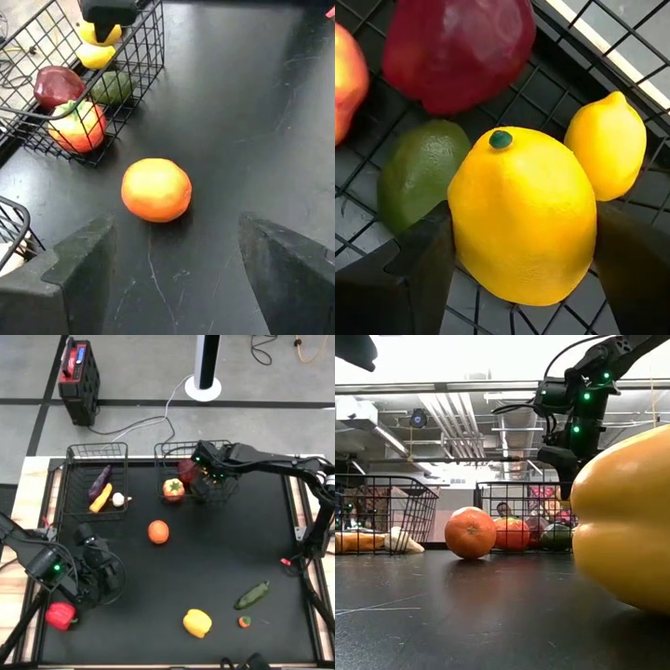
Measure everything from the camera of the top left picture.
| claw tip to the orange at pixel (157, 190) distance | 198 mm. |
